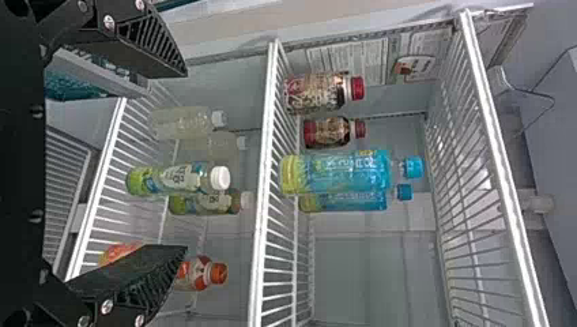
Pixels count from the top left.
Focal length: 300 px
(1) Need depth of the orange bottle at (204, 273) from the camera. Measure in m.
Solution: 0.557 m
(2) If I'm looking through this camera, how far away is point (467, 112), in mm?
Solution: 426 mm
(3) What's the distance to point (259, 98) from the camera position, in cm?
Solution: 66.1 cm
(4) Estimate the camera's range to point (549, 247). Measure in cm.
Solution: 56.6 cm
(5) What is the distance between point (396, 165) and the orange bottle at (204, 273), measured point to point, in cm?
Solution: 39.9 cm
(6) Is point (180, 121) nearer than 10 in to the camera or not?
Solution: No
